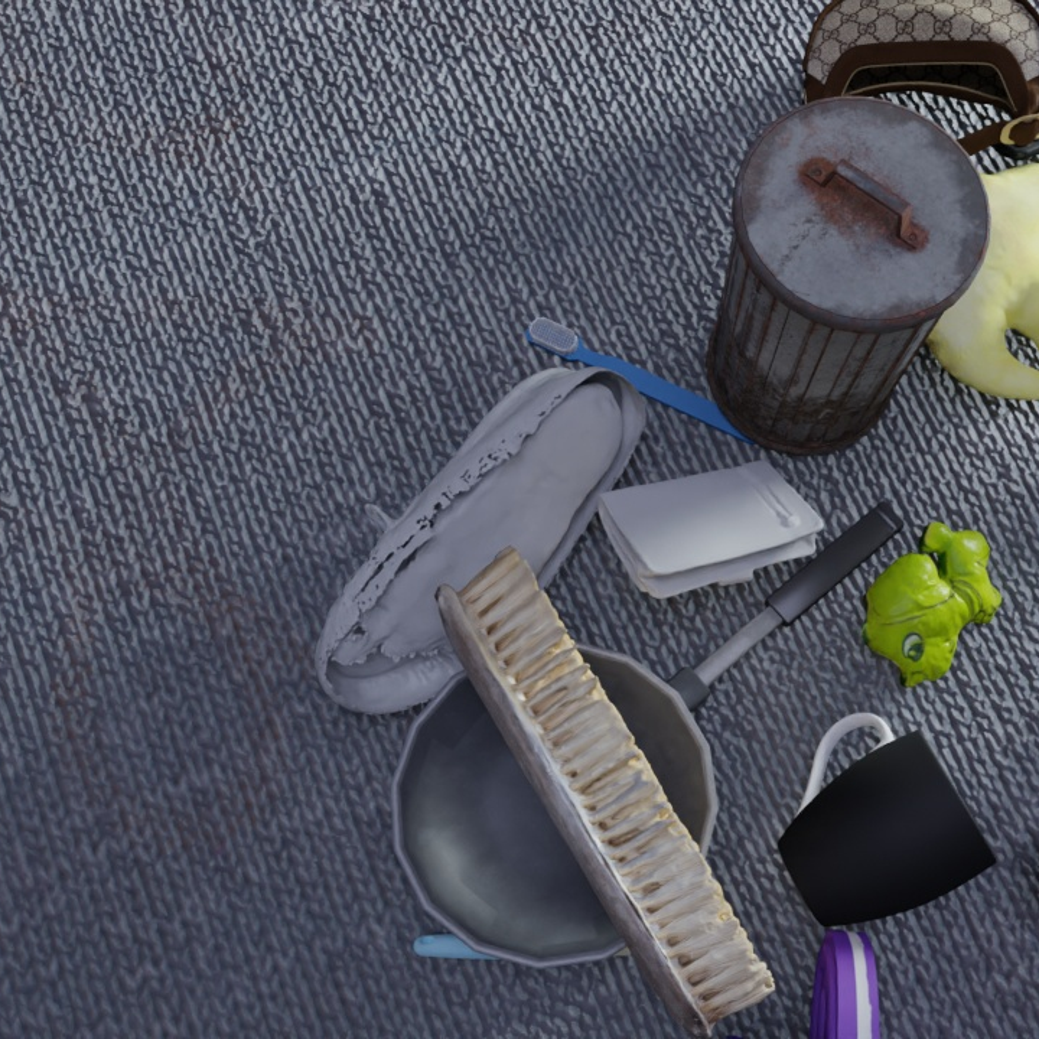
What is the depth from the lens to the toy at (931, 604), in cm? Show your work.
Opposite edges: (986, 537), (873, 652)
Physical size across the view: about 9.6 cm
Apparent size = sqrt((986 - 873)^2 + (652 - 537)^2) = 161 px
Focal length: about 1320 px
Depth = focal length * physical size / apparent size = 1320 * 9.6 / 161 = 78.7 cm
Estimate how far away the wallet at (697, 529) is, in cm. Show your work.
Opposite edges: (615, 552), (815, 509)
Physical size across the view: about 12.0 cm
Apparent size = sqrt((815 - 615)^2 + (552 - 509)^2) = 205 px
Depth = focal length * physical size / apparent size = 1320 * 12.0 / 205 = 77.3 cm
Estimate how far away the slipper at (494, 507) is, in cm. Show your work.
Opposite edges: (624, 380), (334, 702)
Physical size across the view: about 25.3 cm
Apparent size = sqrt((624 - 334)^2 + (702 - 380)^2) = 433 px
Depth = focal length * physical size / apparent size = 1320 * 25.3 / 433 = 77.1 cm
